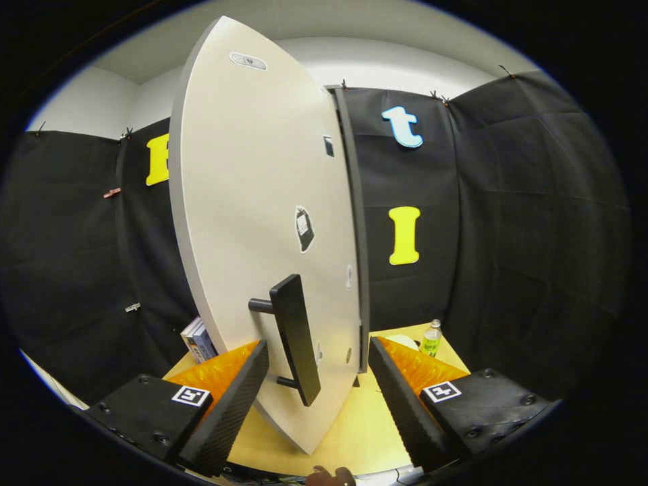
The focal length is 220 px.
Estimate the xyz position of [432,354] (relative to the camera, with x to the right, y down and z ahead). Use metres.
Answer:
(0.379, 0.435, 0.603)

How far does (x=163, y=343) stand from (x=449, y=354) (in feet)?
4.510

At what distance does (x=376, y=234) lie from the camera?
39.69 inches

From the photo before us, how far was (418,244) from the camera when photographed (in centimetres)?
103.3

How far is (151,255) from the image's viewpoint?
0.795 m

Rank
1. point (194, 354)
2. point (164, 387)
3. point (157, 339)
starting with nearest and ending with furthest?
point (164, 387), point (194, 354), point (157, 339)

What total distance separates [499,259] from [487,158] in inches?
21.15

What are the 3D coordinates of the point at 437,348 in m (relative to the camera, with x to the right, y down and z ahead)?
(0.396, 0.412, 0.610)

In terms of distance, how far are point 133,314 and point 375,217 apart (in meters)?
1.355

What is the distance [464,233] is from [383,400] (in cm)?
96.4

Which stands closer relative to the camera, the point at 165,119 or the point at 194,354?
the point at 194,354

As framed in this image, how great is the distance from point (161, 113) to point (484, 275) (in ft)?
6.098

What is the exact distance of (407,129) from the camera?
0.906 m

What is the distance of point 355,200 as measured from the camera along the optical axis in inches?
17.00

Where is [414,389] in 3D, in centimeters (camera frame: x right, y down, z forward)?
(4.3, 7.7, 7.4)

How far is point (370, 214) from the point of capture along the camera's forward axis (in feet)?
3.231

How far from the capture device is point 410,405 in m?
0.062

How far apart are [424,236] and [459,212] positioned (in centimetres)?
26.3

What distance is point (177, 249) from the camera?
2.662ft

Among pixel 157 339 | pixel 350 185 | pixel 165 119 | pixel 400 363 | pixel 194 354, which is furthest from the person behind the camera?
pixel 157 339

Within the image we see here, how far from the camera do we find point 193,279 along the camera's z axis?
0.114 m

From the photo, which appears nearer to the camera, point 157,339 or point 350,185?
point 350,185
